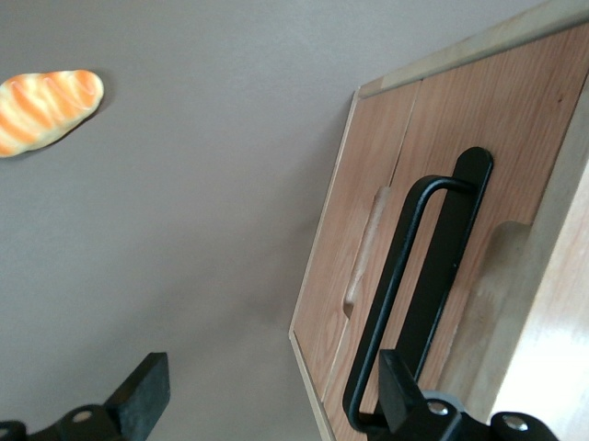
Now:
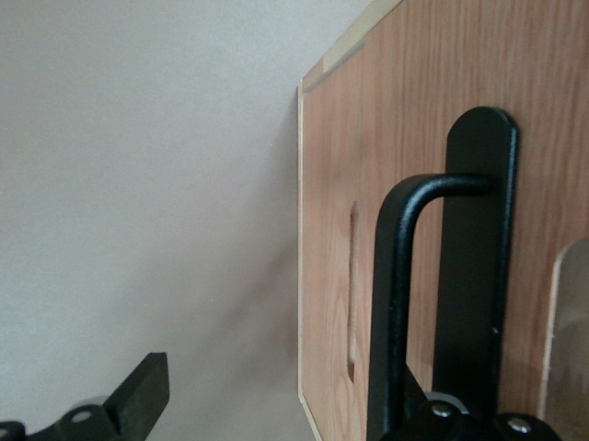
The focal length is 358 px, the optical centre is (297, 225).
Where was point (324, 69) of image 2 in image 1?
[381, 86]
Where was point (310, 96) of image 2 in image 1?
[364, 102]
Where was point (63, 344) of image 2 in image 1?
[126, 241]
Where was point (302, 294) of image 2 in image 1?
[314, 253]
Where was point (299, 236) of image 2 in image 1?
[324, 208]
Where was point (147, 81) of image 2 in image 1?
[243, 57]
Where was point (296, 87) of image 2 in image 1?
[353, 91]
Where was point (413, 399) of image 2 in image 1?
on the gripper
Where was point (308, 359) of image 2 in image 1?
[307, 303]
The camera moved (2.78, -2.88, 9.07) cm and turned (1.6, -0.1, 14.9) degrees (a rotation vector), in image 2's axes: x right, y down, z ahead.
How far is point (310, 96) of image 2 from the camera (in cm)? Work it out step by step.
Same point in image 1: (364, 102)
Lens distortion: small
With the camera's turn undone = (364, 102) rotated by (-1.6, 0.1, -14.9) degrees = (332, 100)
Shift in x = 332 − 310 = 22 px
Pixels from centre = 332 − 297 = 35 px
Depth = (focal length × move right − pixels from centre × move ahead) / shift = (358 × 2.78 − 35 × 9.07) / 22 = (995.24 − 317.45) / 22 = 677.79 / 22 = 30.8 cm
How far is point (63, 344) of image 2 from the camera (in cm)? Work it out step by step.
Same point in image 1: (126, 241)
Lens distortion: small
With the camera's turn undone = (126, 241) rotated by (-1.6, 0.1, -14.9) degrees = (137, 294)
Shift in x = 137 − 63 = 74 px
Pixels from centre = 137 − 297 = -160 px
Depth = (focal length × move right − pixels from centre × move ahead) / shift = (358 × 2.78 − (-160) × 9.07) / 74 = (995.24 − (-1451.2)) / 74 = 2446.44 / 74 = 33.1 cm
